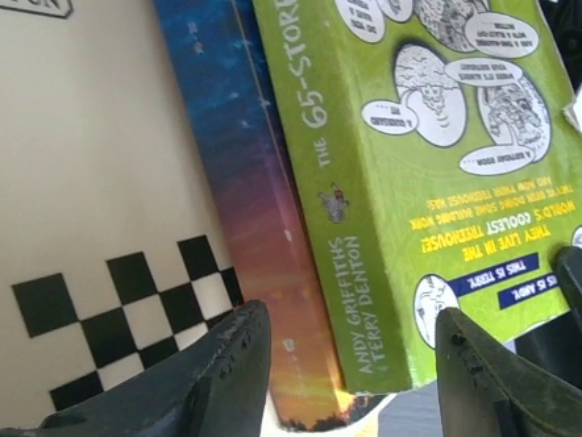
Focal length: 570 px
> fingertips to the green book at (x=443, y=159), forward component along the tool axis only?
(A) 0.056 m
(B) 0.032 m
(A) 0.056 m
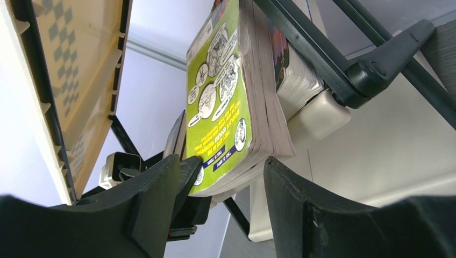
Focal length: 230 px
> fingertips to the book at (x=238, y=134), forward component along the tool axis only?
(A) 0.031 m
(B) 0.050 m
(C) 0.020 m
(C) 0.020 m
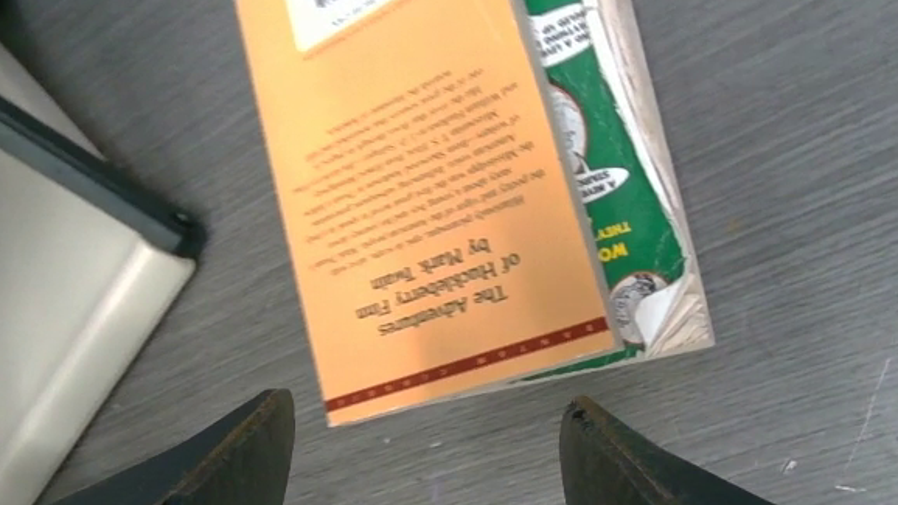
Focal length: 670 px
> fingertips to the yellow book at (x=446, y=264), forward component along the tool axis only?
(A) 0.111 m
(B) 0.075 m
(B) 0.075 m
